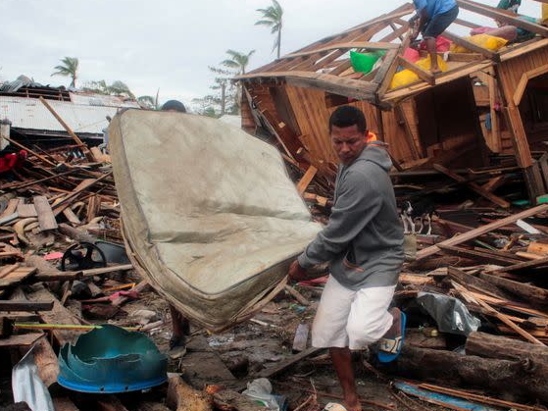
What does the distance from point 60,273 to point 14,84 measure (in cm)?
2292

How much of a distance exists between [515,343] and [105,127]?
22886 millimetres

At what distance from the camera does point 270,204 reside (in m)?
4.11

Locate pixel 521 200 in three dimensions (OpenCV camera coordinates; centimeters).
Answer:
(473, -10, 904)

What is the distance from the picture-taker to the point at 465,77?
962 centimetres

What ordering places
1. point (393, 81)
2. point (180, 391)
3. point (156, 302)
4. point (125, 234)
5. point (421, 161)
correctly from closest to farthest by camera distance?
point (180, 391) → point (125, 234) → point (156, 302) → point (393, 81) → point (421, 161)

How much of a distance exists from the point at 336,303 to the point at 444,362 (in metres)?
0.96

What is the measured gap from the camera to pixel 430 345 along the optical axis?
374cm

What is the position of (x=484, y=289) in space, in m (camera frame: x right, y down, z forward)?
(1.96, 0.78, 4.41)

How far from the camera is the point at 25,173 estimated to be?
1428cm

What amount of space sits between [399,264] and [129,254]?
1.90m

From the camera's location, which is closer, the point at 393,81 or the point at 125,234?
the point at 125,234

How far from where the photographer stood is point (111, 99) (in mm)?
27392

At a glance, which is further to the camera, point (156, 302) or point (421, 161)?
point (421, 161)

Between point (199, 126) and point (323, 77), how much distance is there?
4.30 metres

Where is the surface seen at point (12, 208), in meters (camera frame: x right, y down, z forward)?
(-5.58, 0.06, 11.05)

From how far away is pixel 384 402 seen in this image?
11.2 feet

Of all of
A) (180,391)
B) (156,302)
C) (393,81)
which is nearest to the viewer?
(180,391)

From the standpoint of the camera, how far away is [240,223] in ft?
12.5

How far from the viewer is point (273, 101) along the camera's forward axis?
11461 millimetres

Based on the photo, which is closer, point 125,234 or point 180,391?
point 180,391

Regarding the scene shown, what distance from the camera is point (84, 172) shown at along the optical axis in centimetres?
1395

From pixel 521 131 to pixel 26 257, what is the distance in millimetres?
8049
